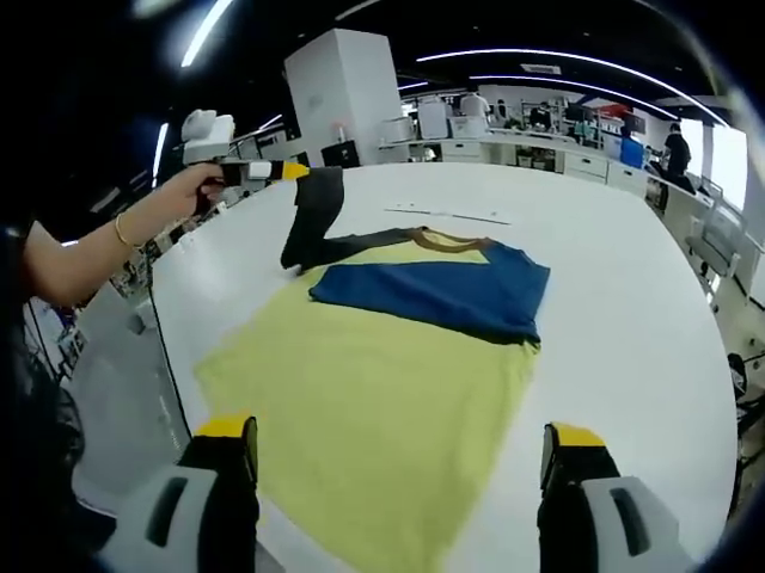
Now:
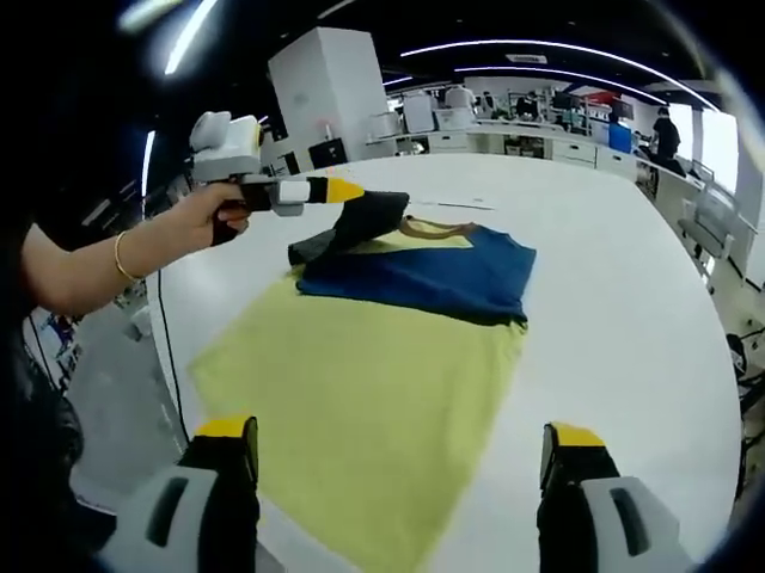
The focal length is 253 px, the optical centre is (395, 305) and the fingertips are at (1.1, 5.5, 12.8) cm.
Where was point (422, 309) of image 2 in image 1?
[437, 324]
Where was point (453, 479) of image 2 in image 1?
[463, 493]
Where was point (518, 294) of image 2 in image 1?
[532, 314]
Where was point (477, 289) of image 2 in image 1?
[492, 307]
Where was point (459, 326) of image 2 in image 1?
[473, 343]
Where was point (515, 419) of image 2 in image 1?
[526, 437]
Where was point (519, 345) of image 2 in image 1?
[531, 365]
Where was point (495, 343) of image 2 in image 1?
[508, 362]
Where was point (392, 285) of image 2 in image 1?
[407, 298]
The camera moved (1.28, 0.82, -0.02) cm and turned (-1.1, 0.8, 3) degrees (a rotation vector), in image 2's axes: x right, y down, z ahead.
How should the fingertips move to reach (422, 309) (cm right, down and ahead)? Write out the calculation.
In image 1: (437, 324)
Lens distortion: small
Without the rotation = (437, 324) rotated by (1.1, -0.8, -3) degrees = (434, 317)
Parallax in x = 434 - 422 = 12 px
Pixels from centre = 434 - 395 = 39 px
Depth = (focal length · move right - pixels from centre · move ahead) / parallax = (253 · 1.28 - 39 · (-0.02)) / 12 = (323.84 - (-0.78)) / 12 = 324.62 / 12 = 27.1 cm
Right of the camera = (x - centre x) · depth / focal length = (422 - 395) · 27.1 / 253 = 2.9 cm
Down from the camera = (y - centre y) · depth / focal length = (309 - 305) · 27.1 / 253 = 0.4 cm
Offset = (right, down, depth) - fingertips = (2.9, 0.4, 27.1) - (1.1, 5.5, 12.8) = (1.8, -5.1, 14.3) cm
Between the fingers? no
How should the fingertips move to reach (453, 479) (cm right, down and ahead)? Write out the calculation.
In image 1: (463, 493)
Lens distortion: too large to triangulate
Depth ≈ 14.0 cm
Right of the camera ≈ 4.0 cm
Down from the camera ≈ 11.9 cm
Offset = (right, down, depth) - fingertips = (4.0, 11.9, 14.0) - (1.1, 5.5, 12.8) = (2.9, 6.4, 1.2) cm
Between the fingers? no
